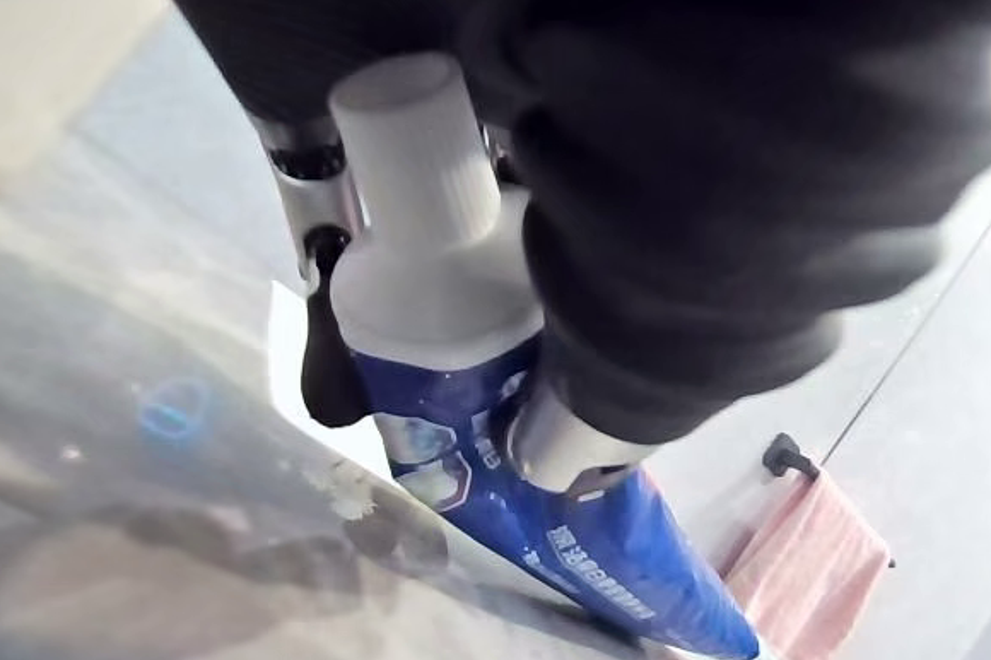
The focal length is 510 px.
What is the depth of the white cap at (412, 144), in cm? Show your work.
Physical size ≈ 2.8 cm
Opposite edges: (386, 61), (445, 247)
Size in pixels = √((445 - 386)² + (247 - 61)²) = 195 px
Distance = focal length · physical size / size in pixels = 510 · 2.8 / 195 = 7.3 cm
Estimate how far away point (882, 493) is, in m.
0.94
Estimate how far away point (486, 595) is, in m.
0.14
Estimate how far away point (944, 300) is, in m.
0.86
